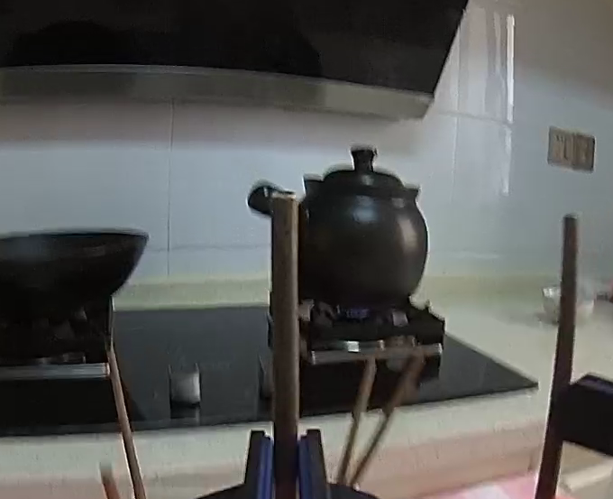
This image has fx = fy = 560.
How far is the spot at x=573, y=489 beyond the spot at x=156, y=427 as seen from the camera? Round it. 0.16m.
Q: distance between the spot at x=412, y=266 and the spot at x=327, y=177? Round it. 0.17m.
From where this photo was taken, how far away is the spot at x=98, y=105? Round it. 0.93m.
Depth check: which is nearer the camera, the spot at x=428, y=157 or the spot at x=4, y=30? The spot at x=4, y=30.
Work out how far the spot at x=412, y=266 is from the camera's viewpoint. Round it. 0.78m.
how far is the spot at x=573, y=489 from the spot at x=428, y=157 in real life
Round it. 0.74m.
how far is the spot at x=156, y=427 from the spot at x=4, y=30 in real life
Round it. 0.64m.
